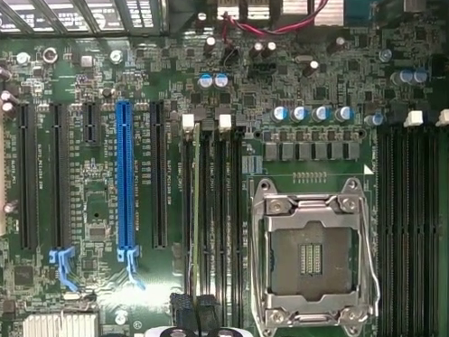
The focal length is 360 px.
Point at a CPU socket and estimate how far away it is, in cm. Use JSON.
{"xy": [313, 275], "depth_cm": 22.5}
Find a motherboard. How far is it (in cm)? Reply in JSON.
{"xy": [127, 173], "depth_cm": 21.9}
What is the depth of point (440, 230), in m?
0.23
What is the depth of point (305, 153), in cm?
22.2
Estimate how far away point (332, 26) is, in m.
0.20
